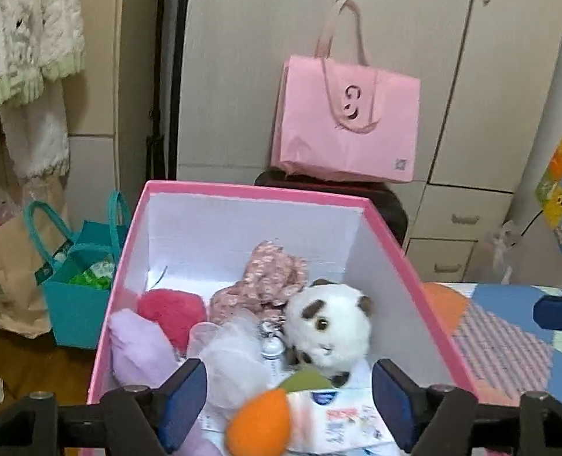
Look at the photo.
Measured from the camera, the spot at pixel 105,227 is 107.9 cm away.
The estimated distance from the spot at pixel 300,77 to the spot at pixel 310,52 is 9.3 cm.
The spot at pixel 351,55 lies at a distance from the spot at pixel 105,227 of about 76.1 cm.
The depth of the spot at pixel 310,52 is 96.8 cm.
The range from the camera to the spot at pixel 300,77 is 92.7 cm.
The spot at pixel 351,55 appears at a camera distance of 98.1 cm.
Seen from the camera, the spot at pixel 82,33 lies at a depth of 95.1 cm.
